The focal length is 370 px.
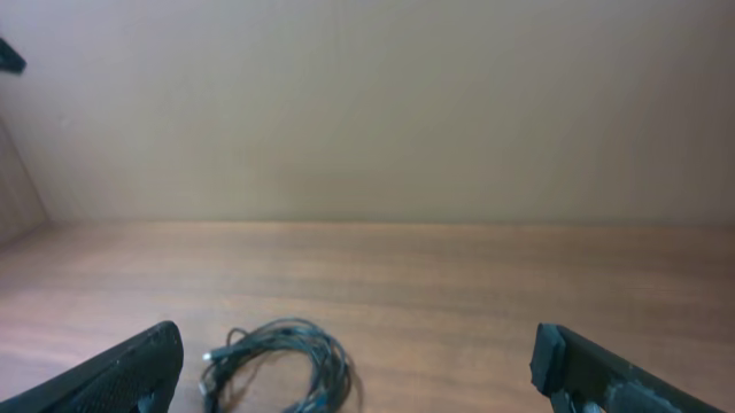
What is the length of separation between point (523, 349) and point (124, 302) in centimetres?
52.9

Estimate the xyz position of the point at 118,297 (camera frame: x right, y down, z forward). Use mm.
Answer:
(-363, 136, 547)

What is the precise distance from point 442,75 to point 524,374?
0.42m

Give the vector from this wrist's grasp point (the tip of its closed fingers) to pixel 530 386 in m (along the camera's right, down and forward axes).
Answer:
(0.148, 0.125, 0.232)

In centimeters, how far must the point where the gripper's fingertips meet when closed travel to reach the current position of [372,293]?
39.7

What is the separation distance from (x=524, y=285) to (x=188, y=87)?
2.131 feet

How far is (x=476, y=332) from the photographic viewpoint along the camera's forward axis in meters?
0.40

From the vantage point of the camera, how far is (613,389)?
0.07 meters

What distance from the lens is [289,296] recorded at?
497 millimetres

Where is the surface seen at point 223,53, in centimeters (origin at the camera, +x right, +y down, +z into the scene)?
(-24.2, -26.3, 63.9)

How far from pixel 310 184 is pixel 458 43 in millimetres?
344

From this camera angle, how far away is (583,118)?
53.1 centimetres

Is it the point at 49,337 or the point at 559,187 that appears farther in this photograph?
the point at 559,187

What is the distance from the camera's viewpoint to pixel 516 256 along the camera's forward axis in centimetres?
52.1

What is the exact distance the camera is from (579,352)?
79mm

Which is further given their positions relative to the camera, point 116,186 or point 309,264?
point 116,186

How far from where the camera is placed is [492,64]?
21.11 inches

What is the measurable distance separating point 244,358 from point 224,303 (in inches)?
4.98

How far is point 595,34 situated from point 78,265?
90.4 centimetres

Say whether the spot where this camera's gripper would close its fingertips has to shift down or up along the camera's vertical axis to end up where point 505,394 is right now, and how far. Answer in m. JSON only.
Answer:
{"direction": "down", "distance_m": 0.130}

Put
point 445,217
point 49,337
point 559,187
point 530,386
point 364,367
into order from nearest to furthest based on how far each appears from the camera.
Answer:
point 530,386, point 364,367, point 49,337, point 559,187, point 445,217

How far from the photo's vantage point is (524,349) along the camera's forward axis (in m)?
0.37

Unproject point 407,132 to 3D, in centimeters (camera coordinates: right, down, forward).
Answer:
(7.1, -12.0, 60.8)

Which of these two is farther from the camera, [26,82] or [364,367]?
[26,82]

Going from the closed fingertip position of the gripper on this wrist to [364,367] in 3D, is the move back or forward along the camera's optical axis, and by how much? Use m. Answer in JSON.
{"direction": "forward", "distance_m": 0.274}

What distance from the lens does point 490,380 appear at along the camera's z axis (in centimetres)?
33.8

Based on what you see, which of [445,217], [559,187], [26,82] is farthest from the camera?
[26,82]
